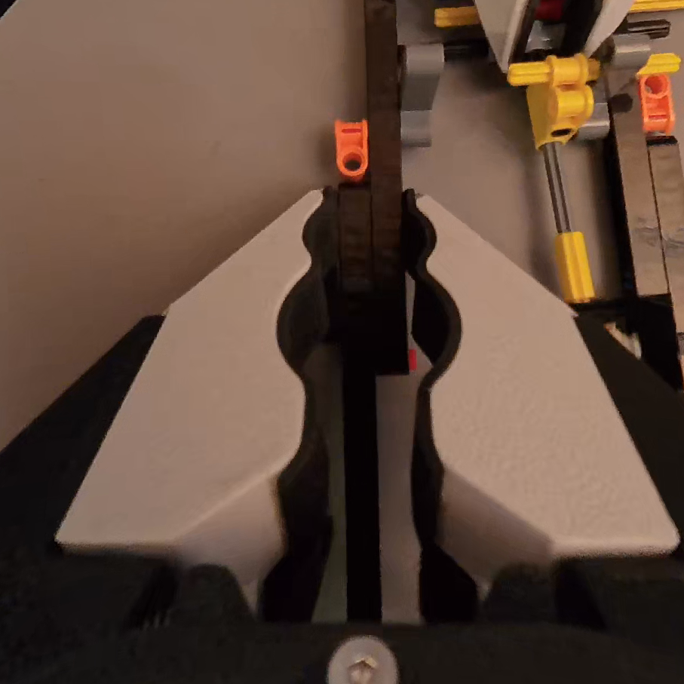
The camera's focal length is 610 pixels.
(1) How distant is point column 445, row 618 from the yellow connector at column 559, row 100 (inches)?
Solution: About 5.0 in.
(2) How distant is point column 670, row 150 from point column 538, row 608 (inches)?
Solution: About 5.0 in.
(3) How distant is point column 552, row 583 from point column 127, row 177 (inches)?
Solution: About 5.7 in.
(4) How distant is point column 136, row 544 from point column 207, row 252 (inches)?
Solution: About 4.2 in.
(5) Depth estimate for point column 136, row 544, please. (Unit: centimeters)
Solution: About 6.8 cm.
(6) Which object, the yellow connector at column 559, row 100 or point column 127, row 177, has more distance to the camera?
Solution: Point column 127, row 177.
